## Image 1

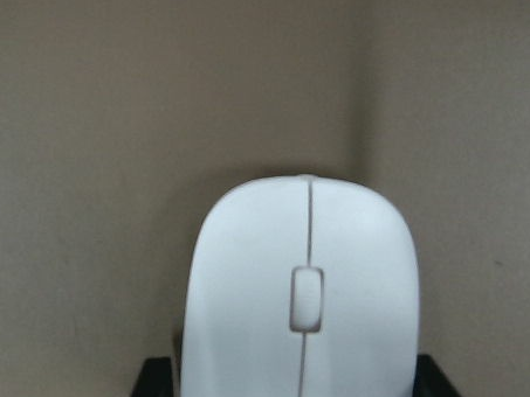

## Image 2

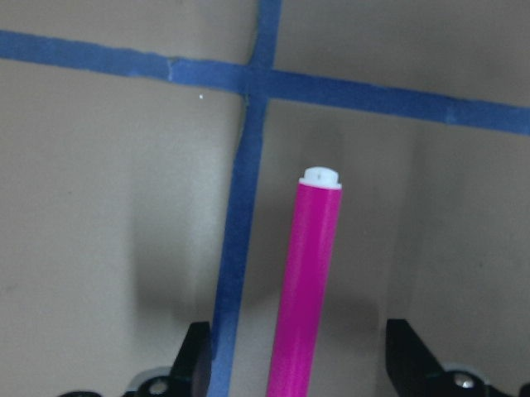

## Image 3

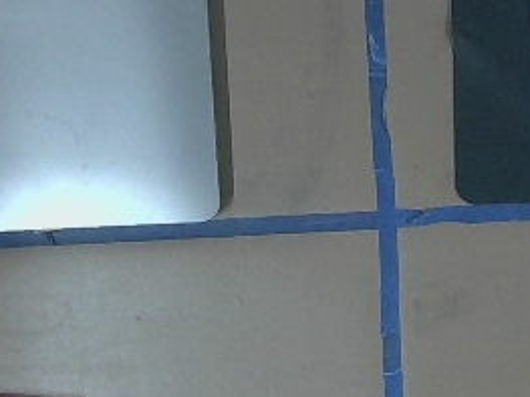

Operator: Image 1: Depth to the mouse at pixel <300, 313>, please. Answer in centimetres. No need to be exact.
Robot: About 13 cm.
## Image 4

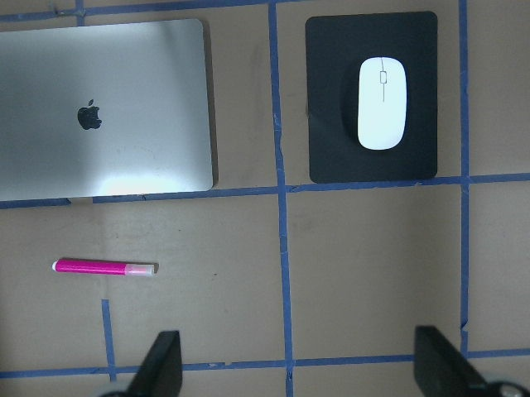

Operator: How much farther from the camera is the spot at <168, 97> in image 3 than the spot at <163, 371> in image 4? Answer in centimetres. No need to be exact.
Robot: 38 cm.
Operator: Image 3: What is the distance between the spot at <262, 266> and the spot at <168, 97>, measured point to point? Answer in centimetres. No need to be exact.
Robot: About 10 cm.
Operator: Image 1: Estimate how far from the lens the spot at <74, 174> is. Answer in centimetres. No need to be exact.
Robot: About 14 cm.
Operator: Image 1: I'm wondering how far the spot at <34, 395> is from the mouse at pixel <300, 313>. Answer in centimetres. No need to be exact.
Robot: About 9 cm.
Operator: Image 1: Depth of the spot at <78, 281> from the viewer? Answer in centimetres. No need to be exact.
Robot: About 15 cm.
